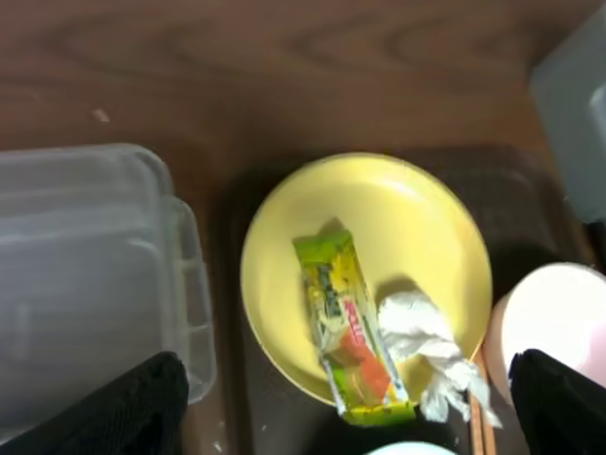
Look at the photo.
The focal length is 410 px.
how far away is the snack wrapper at pixel (373, 403) from the camera in this shot
In cm, please. Roughly is fine.
Relative to the camera, the snack wrapper at pixel (373, 403) sits at a depth of 26 centimetres.
Does reaching the snack wrapper at pixel (373, 403) mean moving the hand left or right?
The snack wrapper at pixel (373, 403) lies to the gripper's right.
